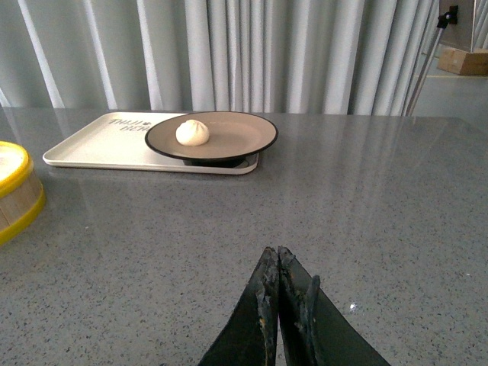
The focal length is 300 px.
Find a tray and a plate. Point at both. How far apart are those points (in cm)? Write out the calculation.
Tray: pixel (110, 142), depth ≈ 59.8 cm
Plate: pixel (239, 135), depth ≈ 56.0 cm
Difference across the image ≈ 25.6 cm
Depth difference = 59.8 − 56.0 = 3.8 cm
Total distance = √(difference across the image² + depth difference²) = √(25.6² + 3.8²) = 25.9 cm
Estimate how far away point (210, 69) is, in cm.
72.3
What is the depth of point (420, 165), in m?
0.518
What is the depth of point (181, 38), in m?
0.716
